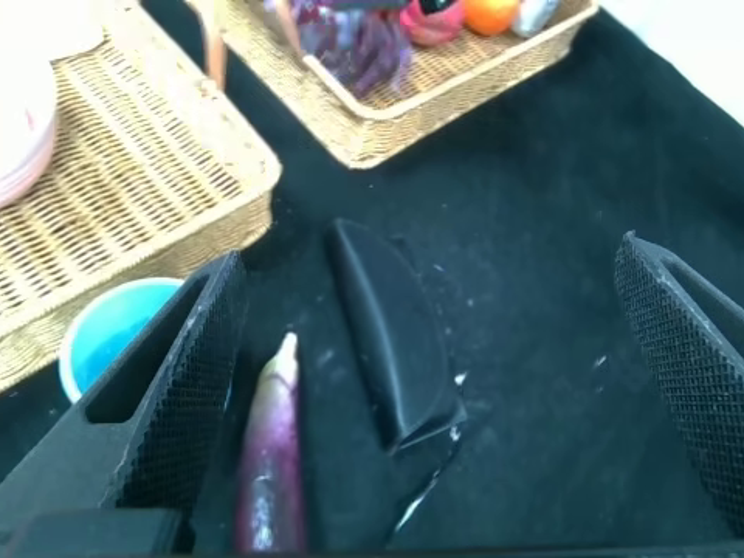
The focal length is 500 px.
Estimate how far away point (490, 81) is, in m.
0.520
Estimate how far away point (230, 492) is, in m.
0.313
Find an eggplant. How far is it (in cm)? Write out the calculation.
Pixel: (273, 450)
Endpoints: (244, 442), (298, 442)
Apparent size = 298 - 244 = 54 px
Actual size ≈ 3.2 cm
Distance from the camera = focal length × actual size / apparent size = 500 × 3.2 / 54 = 29.6 cm
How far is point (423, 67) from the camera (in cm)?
54.9
